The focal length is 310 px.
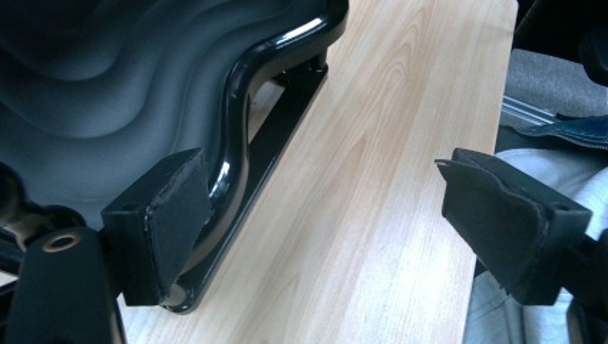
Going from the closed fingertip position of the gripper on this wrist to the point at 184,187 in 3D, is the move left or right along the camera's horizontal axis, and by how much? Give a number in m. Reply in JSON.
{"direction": "left", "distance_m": 0.043}

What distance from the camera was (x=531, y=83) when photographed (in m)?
1.347

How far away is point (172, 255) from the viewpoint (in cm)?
7.9

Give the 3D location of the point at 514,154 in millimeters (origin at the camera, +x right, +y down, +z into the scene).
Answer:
(257, -22, 378)

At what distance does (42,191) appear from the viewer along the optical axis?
5.11 inches

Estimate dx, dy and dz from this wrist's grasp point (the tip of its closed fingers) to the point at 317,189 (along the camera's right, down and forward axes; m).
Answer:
(0.002, 0.013, 0.158)

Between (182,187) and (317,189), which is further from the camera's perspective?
(317,189)

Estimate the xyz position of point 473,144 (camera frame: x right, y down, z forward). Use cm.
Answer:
(16.8, -2.8, 30.7)

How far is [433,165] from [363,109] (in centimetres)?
8.8

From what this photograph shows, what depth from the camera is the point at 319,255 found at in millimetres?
243

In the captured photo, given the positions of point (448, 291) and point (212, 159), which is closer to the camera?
point (212, 159)

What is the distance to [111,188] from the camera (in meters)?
0.143

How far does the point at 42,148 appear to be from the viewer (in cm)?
13.3

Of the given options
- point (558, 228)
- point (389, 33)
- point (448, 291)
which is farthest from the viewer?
point (389, 33)

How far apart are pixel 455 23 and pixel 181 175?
43.3cm

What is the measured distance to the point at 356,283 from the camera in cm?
23.5

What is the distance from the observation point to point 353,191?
272 mm

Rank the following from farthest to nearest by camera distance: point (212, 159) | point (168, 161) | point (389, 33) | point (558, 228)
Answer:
point (389, 33) > point (212, 159) > point (168, 161) > point (558, 228)

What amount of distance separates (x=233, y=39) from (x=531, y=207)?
0.186m

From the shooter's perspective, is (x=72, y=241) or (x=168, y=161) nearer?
(x=72, y=241)

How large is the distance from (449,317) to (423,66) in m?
0.264

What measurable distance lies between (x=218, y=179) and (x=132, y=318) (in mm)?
138

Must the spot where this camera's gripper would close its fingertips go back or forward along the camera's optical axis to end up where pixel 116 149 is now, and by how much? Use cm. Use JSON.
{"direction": "forward", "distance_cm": 3.6}

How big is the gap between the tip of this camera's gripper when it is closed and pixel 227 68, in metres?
0.113

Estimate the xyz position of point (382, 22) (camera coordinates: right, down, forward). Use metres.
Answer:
(0.098, -0.189, 0.390)

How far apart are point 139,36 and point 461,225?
0.601ft

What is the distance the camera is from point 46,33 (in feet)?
0.482
